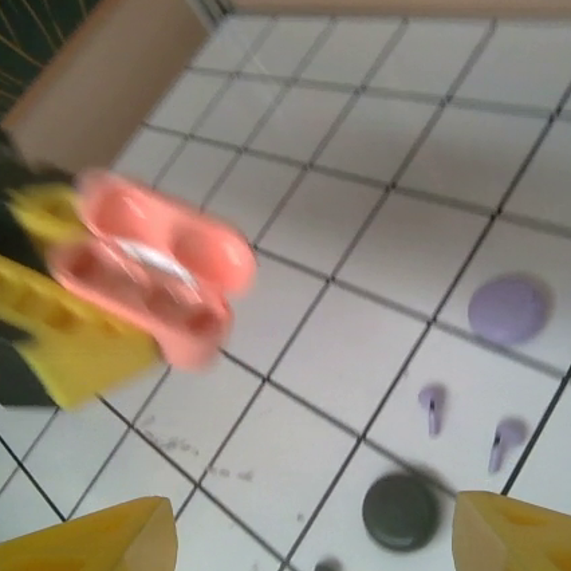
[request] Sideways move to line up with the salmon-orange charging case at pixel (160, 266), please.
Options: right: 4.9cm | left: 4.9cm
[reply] left: 4.9cm
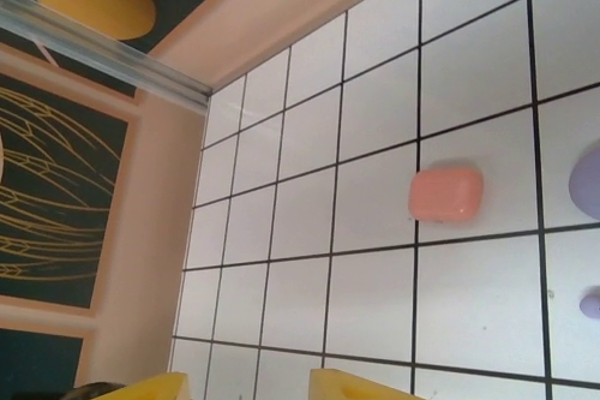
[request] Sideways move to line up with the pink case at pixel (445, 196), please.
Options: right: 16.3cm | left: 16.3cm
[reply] right: 16.3cm
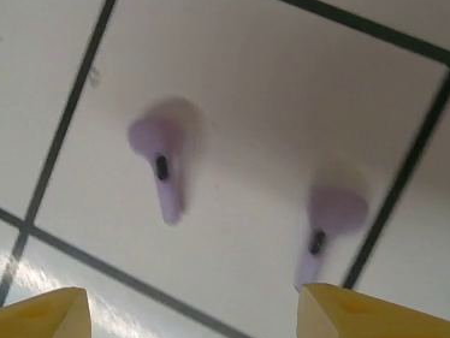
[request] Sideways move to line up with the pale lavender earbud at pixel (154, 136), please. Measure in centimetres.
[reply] left: 1.1cm
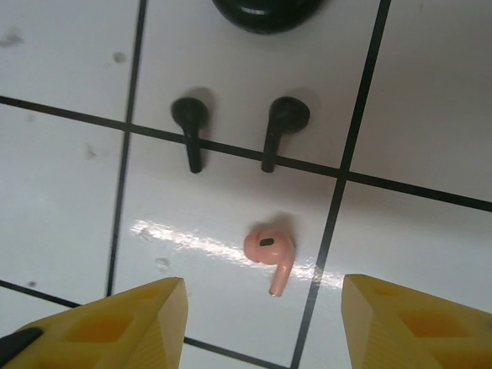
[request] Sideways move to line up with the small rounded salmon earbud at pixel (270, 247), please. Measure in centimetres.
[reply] right: 0.4cm
